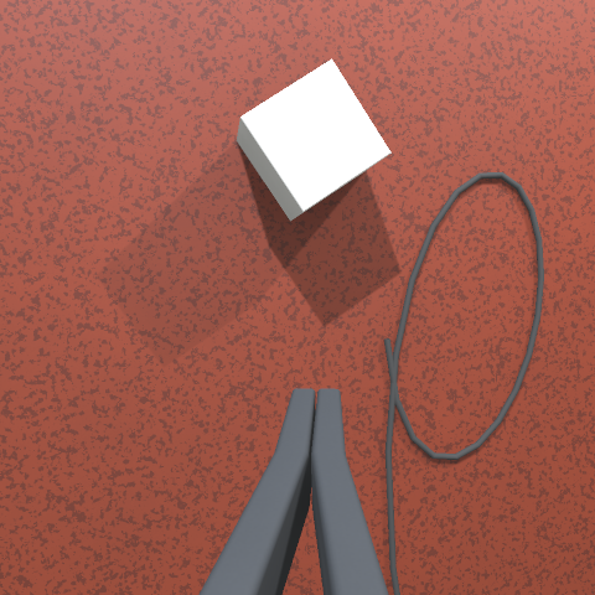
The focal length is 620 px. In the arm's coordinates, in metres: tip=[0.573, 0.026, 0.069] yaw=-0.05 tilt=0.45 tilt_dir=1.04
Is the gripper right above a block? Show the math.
Block: pixel (310, 139)
Going straight down, the gripper lands at: (275, 359)
Offset right in the image: about 0.009 m
Offset up in the image: about 0.097 m
Image right, in the arm's axes = (cos(yaw), sin(yaw)) = (cos(-0.05), sin(-0.05)) = (0.999, -0.050)
Image up, in the arm's axes = (-sin(yaw), cos(yaw)) = (0.050, 0.999)
Move = offset right * image right + offset up * image up = 0.009 * (0.999, -0.050) + 0.097 * (0.050, 0.999) = (0.014, 0.096) m
New position = tip + move = (0.573, 0.026) + (0.014, 0.096) = (0.587, 0.122) m
Distance to move = sqrt(0.014^2 + 0.096^2) = 0.097 m
Lined up (within 0.02 m)? 0.097 >= 0.02, so no
